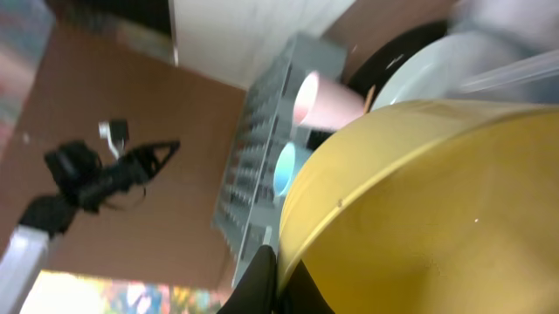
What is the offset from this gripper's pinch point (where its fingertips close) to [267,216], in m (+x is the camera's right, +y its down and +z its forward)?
(-0.015, 0.067, 0.383)

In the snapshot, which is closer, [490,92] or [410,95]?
[490,92]

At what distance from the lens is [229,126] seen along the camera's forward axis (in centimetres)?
112.9

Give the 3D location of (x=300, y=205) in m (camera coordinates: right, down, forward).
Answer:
(0.007, 0.014, 0.083)

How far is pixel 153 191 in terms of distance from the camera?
101.9 cm

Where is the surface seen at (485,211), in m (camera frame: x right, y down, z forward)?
(0.089, 0.024, 0.120)

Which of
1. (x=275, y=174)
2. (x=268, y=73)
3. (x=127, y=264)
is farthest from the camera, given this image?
(x=127, y=264)

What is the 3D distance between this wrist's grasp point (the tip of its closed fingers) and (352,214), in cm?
5.0

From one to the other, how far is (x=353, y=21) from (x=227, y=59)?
52.0cm

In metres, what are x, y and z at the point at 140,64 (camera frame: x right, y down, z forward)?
(-0.501, -0.338, 1.032)

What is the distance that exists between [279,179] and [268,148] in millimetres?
72

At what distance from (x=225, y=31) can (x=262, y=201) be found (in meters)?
0.541

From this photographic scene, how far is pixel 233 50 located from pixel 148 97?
1.272 feet

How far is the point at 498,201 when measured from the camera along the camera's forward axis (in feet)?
0.379

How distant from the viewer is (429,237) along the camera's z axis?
132mm

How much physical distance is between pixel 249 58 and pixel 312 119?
59.1cm

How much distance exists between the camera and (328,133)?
47.4 cm

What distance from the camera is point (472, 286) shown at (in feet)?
0.391

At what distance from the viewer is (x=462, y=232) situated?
4.95 inches

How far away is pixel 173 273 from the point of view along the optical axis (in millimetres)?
1011

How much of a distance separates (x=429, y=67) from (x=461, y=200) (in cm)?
22.7

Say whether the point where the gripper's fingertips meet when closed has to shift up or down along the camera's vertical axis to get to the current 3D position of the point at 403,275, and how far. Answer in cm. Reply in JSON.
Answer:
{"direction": "down", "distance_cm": 2.2}

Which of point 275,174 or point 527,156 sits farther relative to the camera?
point 275,174

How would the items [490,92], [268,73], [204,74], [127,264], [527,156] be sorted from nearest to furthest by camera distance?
[527,156]
[490,92]
[268,73]
[127,264]
[204,74]

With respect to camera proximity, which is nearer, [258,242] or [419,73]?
[419,73]

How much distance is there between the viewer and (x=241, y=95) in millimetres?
1157

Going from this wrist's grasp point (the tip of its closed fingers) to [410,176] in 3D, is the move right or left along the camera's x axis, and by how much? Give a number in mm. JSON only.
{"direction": "right", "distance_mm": 59}
